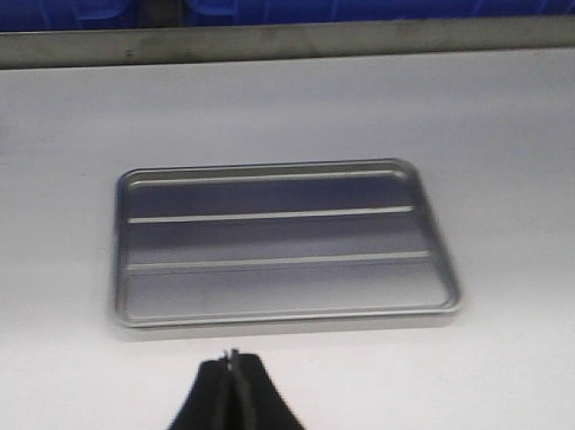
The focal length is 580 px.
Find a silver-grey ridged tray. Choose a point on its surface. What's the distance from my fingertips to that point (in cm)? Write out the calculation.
Where the fingertips would meet: pixel (235, 402), depth ≈ 11.7 cm
Silver-grey ridged tray: pixel (296, 241), depth ≈ 42.8 cm
Ahead = object depth - fingertip depth = 42.8 - 11.7 = 31.1 cm
Right of the fingertips ≈ 5.3 cm
Down from the fingertips ≈ -3.3 cm
Total distance = √(ahead² + right² + down²) = √(31.1² + 5.3² + (-3.3)²) = 31.7 cm
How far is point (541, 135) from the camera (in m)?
0.501
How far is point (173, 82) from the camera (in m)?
0.553
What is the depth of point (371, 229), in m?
0.433
